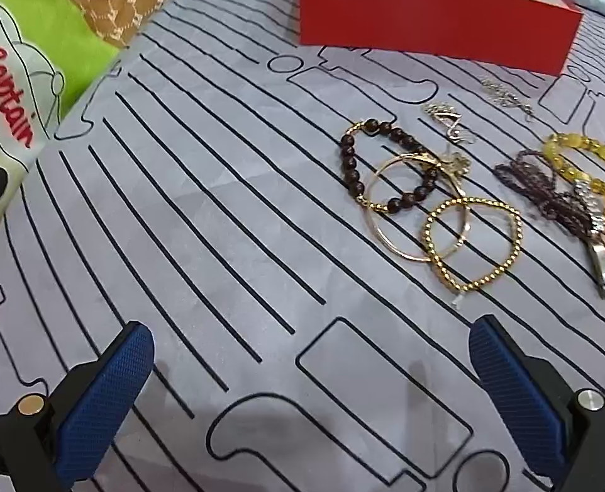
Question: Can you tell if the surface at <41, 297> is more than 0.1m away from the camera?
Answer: yes

